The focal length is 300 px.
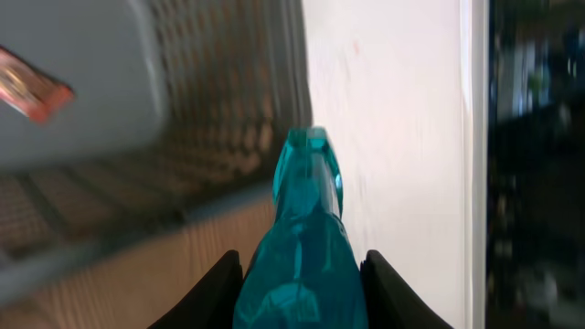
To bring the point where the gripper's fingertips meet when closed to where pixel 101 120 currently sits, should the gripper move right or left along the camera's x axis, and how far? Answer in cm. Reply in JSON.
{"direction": "left", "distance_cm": 24.5}

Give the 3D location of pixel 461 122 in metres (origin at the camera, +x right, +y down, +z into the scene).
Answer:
(0.279, -0.072, 0.492)

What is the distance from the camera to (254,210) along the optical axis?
24.59 inches

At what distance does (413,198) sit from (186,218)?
1.402 feet

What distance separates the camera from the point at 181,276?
51.3 cm

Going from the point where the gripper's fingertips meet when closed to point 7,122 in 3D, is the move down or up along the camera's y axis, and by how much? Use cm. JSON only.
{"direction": "up", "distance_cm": 8.0}

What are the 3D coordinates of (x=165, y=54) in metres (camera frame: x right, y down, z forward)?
(-0.186, -0.160, 0.427)

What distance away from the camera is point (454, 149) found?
0.509m

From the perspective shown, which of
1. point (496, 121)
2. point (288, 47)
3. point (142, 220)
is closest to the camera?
point (142, 220)

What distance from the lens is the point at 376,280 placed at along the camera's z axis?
7.8cm

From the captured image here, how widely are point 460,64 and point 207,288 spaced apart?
0.527 metres

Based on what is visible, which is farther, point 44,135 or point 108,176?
point 108,176

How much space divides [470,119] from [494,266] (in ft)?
0.951

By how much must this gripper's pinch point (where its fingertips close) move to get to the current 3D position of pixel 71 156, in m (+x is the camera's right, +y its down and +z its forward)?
(-0.268, -0.044, 0.260)

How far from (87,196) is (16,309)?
0.148 metres

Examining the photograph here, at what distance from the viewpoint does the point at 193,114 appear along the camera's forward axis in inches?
19.66

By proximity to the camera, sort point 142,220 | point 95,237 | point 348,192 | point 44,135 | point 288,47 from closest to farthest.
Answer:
point 44,135, point 95,237, point 142,220, point 288,47, point 348,192

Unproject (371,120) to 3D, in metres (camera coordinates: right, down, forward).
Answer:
(0.154, -0.089, 0.592)

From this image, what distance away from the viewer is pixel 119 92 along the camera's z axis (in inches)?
15.29

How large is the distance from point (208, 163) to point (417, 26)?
0.429 m

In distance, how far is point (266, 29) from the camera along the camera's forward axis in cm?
56.7

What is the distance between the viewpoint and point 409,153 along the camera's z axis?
56.1 centimetres

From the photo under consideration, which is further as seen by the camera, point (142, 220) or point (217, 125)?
point (217, 125)

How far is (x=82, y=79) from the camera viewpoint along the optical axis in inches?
14.14

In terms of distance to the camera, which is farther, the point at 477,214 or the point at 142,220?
the point at 477,214

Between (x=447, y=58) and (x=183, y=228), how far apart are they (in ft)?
1.717

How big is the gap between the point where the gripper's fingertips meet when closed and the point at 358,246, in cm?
64.5
